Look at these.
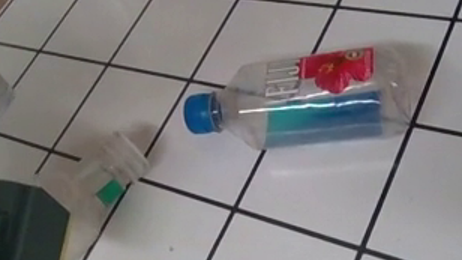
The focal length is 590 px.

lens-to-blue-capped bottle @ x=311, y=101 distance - 40.2 centimeters.
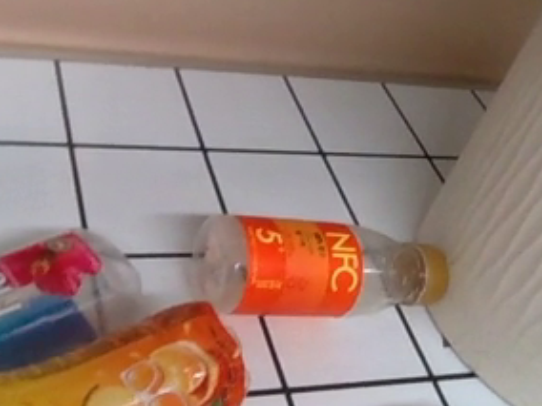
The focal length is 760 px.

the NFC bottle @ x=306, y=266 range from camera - 42.7 centimeters.
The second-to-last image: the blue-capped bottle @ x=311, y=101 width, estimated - 6.2 centimeters.
